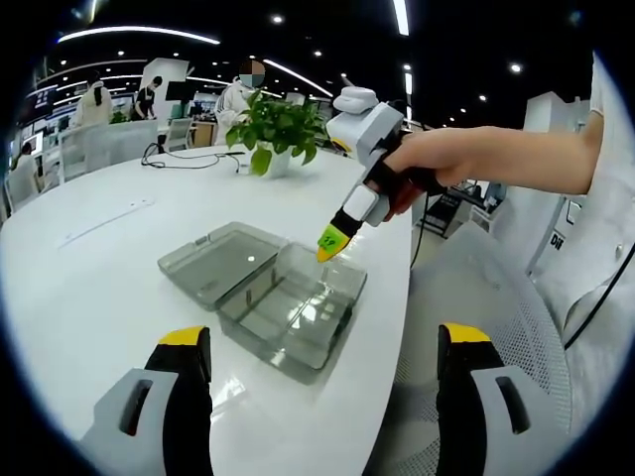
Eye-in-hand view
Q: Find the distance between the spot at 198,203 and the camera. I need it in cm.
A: roughly 41.9 cm
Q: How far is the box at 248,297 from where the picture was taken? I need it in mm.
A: roughly 221 mm
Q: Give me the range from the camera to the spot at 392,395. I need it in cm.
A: roughly 17.3 cm
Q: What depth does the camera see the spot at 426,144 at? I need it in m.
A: roughly 0.164 m
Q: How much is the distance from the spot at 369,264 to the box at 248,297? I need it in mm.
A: roughly 230 mm
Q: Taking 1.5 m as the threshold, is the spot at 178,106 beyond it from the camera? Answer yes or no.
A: yes
